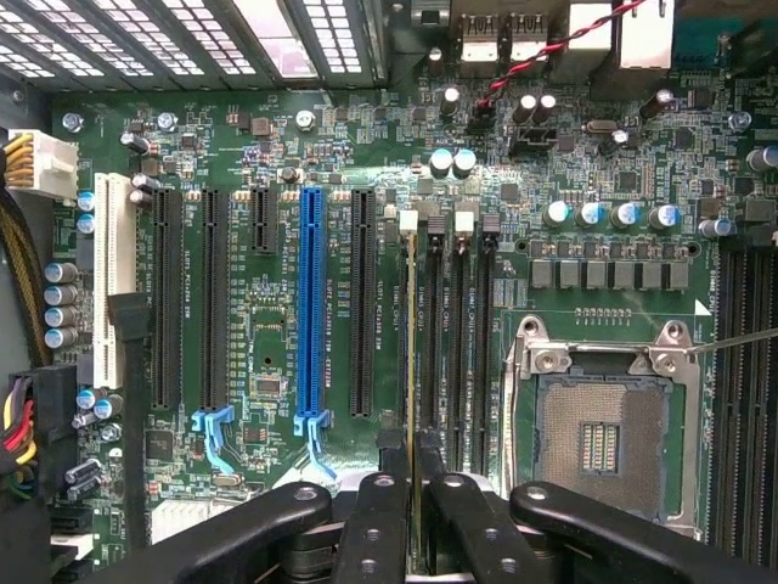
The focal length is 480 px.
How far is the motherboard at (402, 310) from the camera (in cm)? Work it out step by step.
Physical size ≈ 26.8 cm
Edges: (71, 325), (719, 297)
Apparent size = sqrt((719 - 71)^2 + (325 - 297)^2) = 649 px
Depth = focal length * physical size / apparent size = 480 * 26.8 / 649 = 19.8 cm
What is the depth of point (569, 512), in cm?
9.3
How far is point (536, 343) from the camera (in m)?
0.189
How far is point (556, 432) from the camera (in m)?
0.191
